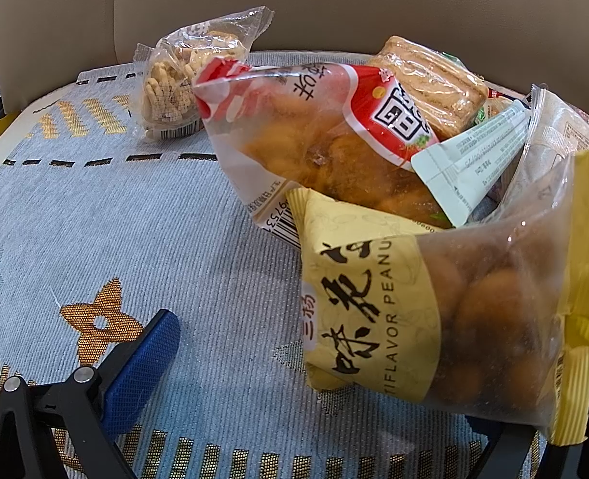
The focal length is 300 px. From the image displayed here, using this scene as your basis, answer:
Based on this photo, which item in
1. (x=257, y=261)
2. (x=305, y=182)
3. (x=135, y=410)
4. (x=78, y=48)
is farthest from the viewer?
(x=78, y=48)

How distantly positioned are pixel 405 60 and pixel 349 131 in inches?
3.20

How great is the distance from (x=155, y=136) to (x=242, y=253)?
0.406 feet

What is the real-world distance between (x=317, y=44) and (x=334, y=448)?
336 mm

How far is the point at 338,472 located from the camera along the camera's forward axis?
0.088 metres

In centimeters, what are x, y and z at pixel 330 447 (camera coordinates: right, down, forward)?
(1.4, 8.0, 9.4)

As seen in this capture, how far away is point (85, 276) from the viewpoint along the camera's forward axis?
0.135 m

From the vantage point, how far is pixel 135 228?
0.511 feet

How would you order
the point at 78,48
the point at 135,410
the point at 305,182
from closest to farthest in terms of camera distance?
the point at 135,410
the point at 305,182
the point at 78,48

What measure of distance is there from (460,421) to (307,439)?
0.218 ft

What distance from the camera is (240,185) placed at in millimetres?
107

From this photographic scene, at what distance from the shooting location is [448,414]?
99mm

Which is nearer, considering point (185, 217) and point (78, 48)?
point (185, 217)

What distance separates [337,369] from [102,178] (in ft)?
0.657

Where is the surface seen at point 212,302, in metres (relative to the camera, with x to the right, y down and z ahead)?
(-0.038, 0.029, 0.132)

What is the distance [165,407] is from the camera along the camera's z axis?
101 mm

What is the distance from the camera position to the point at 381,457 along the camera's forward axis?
0.090 m

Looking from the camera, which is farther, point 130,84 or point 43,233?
point 130,84

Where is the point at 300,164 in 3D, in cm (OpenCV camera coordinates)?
(0.2, -2.5, 10.0)

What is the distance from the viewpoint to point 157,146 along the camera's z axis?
0.650ft

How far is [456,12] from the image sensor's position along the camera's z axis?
21.7cm

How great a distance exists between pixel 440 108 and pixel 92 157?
245 millimetres

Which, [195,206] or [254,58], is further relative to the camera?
[254,58]
